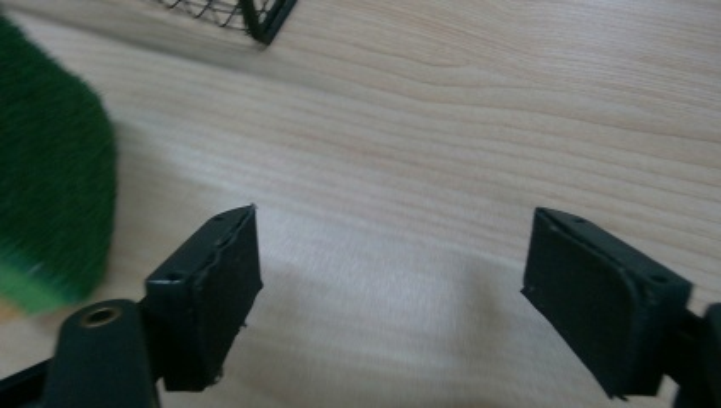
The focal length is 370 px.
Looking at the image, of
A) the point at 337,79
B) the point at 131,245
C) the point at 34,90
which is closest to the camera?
the point at 34,90

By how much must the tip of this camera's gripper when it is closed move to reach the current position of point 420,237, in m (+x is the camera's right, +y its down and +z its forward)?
(0.012, 0.005, 0.011)

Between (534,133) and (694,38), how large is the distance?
0.091m

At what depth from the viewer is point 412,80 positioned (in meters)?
0.149

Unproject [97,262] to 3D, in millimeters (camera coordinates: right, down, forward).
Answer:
(-82, 18, 114)

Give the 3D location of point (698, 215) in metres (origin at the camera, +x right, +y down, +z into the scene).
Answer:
(0.117, 0.004, 0.127)

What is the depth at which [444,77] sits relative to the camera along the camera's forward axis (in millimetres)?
149

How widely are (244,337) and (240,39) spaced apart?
0.121 meters

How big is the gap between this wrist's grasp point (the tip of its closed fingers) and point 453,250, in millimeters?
25

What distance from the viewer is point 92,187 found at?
0.384 ft

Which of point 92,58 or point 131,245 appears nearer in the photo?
point 131,245

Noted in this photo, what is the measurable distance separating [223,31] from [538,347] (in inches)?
6.70

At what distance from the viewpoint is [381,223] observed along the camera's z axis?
0.412 ft

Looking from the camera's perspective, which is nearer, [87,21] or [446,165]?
[446,165]

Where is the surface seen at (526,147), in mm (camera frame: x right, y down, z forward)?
(62, -21, 137)

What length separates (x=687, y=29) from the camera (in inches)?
6.29

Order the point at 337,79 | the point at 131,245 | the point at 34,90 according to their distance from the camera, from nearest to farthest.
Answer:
the point at 34,90 → the point at 131,245 → the point at 337,79

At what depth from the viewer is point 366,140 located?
0.138 m

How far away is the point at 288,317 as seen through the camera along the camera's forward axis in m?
0.114

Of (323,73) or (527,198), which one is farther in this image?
(323,73)

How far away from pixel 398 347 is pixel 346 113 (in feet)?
0.283

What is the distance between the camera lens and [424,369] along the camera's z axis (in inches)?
4.25

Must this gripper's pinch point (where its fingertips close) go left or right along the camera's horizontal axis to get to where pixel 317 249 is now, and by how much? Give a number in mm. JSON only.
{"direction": "left", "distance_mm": 23}

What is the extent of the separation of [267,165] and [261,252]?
0.106ft

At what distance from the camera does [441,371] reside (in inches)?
4.23

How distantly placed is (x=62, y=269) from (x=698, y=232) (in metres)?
0.196

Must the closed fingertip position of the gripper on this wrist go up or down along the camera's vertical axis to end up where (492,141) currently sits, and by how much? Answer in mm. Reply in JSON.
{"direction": "up", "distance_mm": 30}
